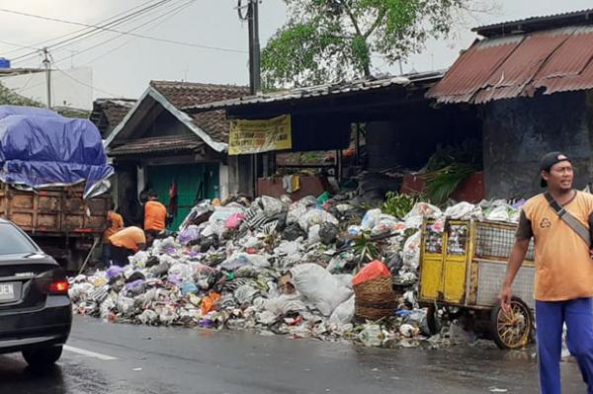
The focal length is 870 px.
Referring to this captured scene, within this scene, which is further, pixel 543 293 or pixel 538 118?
pixel 538 118

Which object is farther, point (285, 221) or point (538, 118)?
point (285, 221)

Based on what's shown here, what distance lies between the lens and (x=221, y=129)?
73.4 ft

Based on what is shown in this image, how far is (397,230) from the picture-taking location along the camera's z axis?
14.0 metres

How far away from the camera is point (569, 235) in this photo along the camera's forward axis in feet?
19.1

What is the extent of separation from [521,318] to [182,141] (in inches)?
568

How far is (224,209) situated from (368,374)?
11.0 metres

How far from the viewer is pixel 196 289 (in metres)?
14.3

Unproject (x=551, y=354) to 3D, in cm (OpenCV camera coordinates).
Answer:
(171, 105, 584)

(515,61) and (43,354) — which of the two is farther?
(515,61)

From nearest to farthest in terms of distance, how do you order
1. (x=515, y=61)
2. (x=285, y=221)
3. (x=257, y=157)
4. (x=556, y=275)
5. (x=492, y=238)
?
1. (x=556, y=275)
2. (x=492, y=238)
3. (x=515, y=61)
4. (x=285, y=221)
5. (x=257, y=157)

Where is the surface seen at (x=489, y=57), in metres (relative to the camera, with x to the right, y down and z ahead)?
(3.09, -2.23, 13.99)

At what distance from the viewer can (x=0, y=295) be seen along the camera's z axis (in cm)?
795

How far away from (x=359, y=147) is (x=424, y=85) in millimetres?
5967

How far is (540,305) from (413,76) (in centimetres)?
1017

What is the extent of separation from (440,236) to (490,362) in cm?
190

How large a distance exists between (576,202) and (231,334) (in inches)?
264

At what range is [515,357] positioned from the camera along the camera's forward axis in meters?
9.30

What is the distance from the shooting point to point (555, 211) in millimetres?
5902

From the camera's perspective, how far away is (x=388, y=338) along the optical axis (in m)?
10.7

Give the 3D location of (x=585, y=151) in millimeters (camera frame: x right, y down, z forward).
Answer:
(4378, -689, 13234)

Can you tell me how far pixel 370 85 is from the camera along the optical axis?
1544cm

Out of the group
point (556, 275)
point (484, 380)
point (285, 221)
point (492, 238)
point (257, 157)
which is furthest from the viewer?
point (257, 157)
